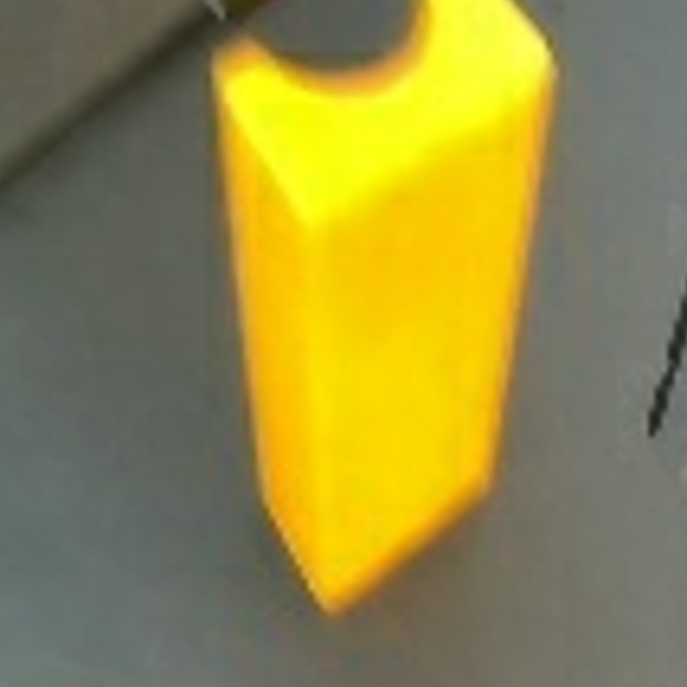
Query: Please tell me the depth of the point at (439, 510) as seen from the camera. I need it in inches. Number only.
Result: 8.9
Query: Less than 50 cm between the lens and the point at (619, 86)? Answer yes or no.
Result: yes
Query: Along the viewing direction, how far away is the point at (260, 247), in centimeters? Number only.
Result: 16.8
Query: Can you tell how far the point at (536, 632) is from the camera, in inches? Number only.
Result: 8.8
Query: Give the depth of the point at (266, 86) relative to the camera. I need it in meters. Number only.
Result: 0.157
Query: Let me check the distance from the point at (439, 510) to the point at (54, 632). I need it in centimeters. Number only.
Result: 8.8
